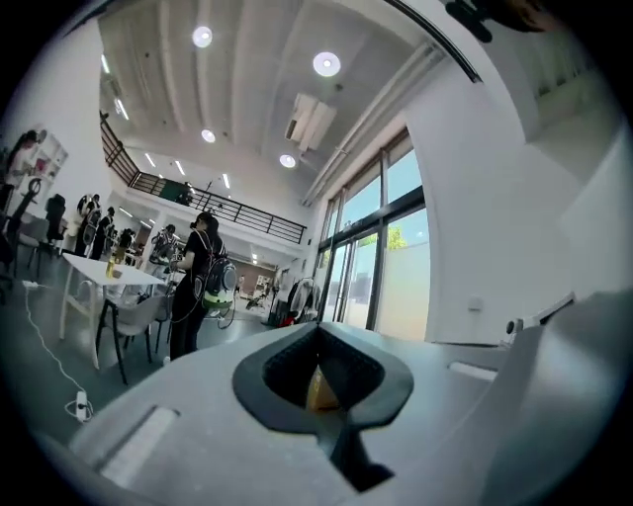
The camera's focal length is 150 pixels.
Of point [227, 174] and point [376, 207], the one with the larger depth is point [227, 174].
The 3D distance between point [364, 226] and point [376, 207] comes to 1.5 ft.
The estimated depth of point [314, 246] from the camera is 15.0 ft.
The image puts point [338, 270] at a depth of 10.6 ft.
distance from point [227, 174] to point [349, 302] is roughly 18.4 ft
Seen from the camera, point [349, 302] lies at a depth of 8.2 ft.
